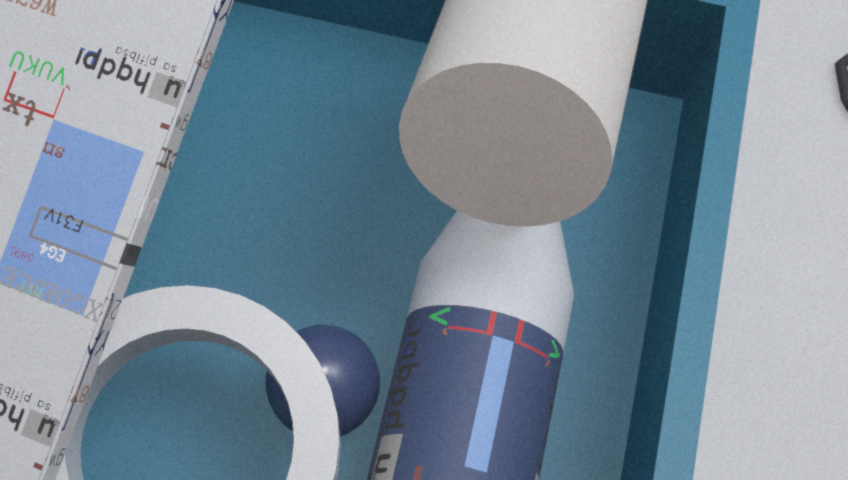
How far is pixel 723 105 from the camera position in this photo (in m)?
0.474

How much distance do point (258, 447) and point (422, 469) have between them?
0.283 feet

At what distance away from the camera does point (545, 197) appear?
407 mm

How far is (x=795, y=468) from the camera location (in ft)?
1.631

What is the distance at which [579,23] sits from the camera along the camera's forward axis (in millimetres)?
392

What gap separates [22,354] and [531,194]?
17.3 cm

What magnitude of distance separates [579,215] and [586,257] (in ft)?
0.063

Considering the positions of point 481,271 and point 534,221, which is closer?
point 534,221

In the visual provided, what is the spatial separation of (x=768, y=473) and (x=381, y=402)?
6.03 inches

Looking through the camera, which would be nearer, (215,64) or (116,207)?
(116,207)

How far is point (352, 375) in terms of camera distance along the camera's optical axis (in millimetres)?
460

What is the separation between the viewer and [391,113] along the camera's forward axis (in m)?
0.549

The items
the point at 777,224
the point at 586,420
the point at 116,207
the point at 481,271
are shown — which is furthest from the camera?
the point at 777,224

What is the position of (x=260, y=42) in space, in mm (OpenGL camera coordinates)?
(-72, 87, -560)

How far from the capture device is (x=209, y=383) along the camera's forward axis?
49.7 centimetres

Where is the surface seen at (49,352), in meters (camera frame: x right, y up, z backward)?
(-0.121, -0.036, -0.411)

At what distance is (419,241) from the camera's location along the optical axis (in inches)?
20.68
